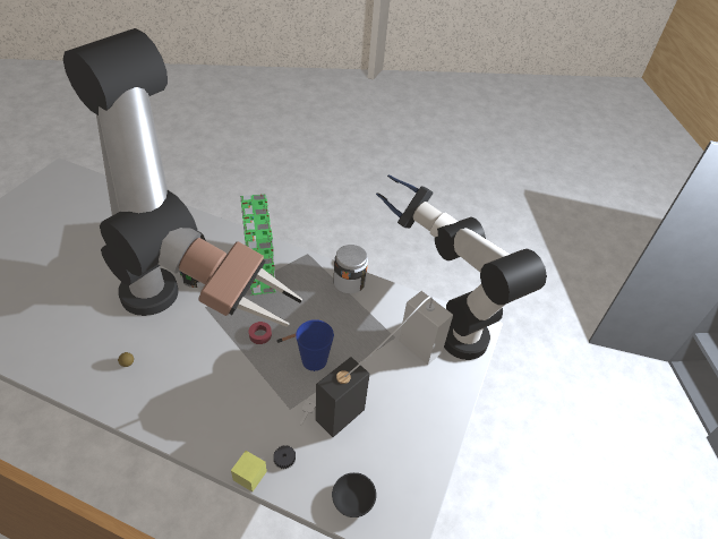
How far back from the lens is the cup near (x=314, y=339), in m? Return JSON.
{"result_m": 1.33}
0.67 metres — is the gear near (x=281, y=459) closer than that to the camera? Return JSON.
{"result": false}
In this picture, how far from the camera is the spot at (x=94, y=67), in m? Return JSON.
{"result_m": 0.85}
